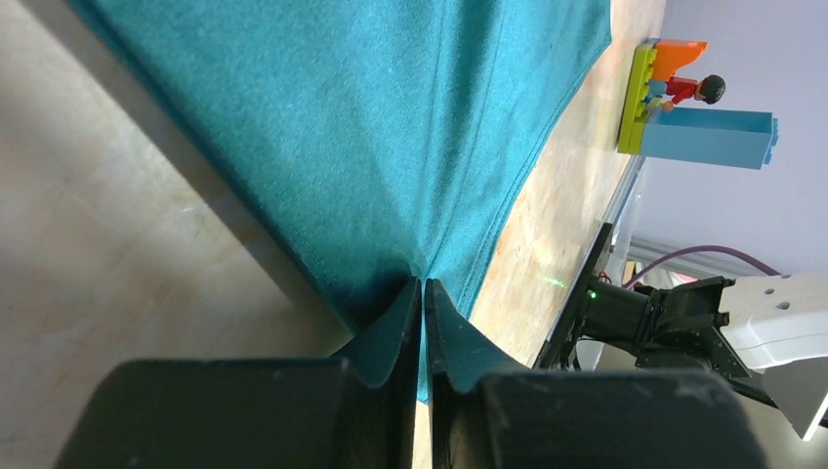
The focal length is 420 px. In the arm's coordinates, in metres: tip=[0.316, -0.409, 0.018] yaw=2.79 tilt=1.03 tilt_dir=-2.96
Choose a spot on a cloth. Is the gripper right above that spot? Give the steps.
Cloth: at (369, 111)
Where the gripper would land: (414, 287)
Error right in the image ≈ -0.022 m
Error up in the image ≈ 0.063 m
Image right, in the arm's axes = (cos(yaw), sin(yaw)) = (cos(2.79), sin(2.79)) = (-0.939, 0.344)
Image up, in the arm's axes = (-sin(yaw), cos(yaw)) = (-0.344, -0.939)
Move = error right × image right + error up × image up = -0.022 × (-0.939, 0.344) + 0.063 × (-0.344, -0.939) = (-0.001, -0.067) m
New position = tip + move = (0.316, -0.409) + (-0.001, -0.067) = (0.315, -0.476) m
Distance to move = √((-0.001)² + (-0.067)²) = 0.067 m
Lined up (within 0.02 m)? 0.067 ≥ 0.02, so no
